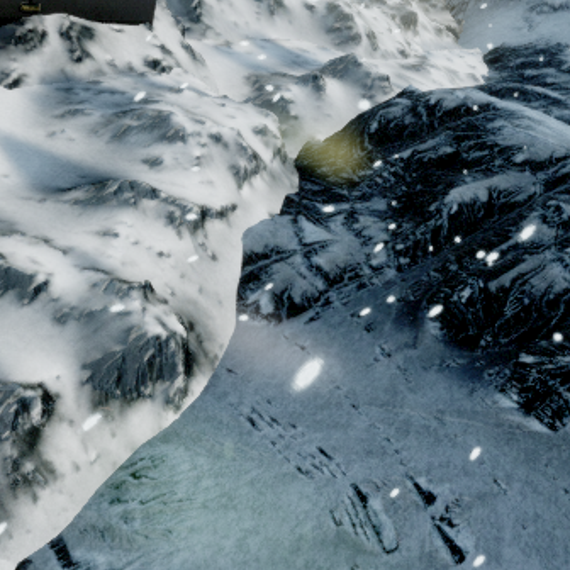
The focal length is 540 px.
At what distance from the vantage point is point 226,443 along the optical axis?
3890 millimetres

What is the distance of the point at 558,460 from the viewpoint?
13.0 feet

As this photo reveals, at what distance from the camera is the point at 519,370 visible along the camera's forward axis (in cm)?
444

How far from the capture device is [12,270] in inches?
145

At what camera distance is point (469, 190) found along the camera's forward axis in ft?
18.6

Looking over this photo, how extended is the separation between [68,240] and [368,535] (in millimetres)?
2970

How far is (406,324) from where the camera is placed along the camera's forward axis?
15.7 feet

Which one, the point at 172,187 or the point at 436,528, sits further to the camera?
the point at 172,187

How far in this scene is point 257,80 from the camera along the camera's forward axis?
26.1 feet

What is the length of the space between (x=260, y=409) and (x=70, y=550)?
1458 millimetres

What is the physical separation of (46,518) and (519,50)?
1614 centimetres

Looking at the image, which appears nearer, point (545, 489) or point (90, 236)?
point (545, 489)

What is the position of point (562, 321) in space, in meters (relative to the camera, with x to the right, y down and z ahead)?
(2.39, 0.29, 4.67)

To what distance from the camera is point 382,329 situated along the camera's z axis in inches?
187

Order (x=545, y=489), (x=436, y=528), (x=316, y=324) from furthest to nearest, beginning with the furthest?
(x=316, y=324)
(x=545, y=489)
(x=436, y=528)

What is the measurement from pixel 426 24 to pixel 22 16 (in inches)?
513

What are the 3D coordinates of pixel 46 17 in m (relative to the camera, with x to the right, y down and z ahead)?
(-2.82, -3.19, 6.23)

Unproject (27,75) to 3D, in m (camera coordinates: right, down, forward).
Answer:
(-2.84, -2.34, 5.88)

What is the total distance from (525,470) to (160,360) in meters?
2.64

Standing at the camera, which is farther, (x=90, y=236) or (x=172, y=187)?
(x=172, y=187)

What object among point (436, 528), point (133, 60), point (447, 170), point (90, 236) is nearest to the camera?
point (436, 528)

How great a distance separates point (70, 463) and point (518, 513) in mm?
2875

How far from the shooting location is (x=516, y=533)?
11.8 ft
